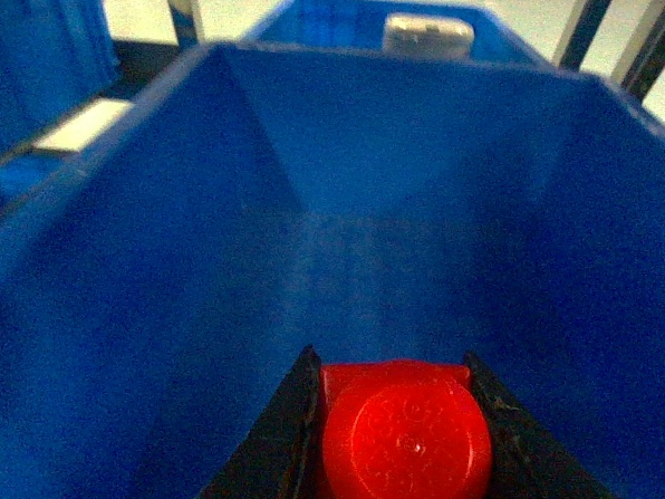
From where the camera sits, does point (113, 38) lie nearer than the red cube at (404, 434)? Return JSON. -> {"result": false}
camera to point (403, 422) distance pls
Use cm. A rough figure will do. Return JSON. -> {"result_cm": 7}
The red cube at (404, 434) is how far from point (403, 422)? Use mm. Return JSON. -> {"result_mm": 2}
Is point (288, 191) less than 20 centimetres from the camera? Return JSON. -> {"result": false}
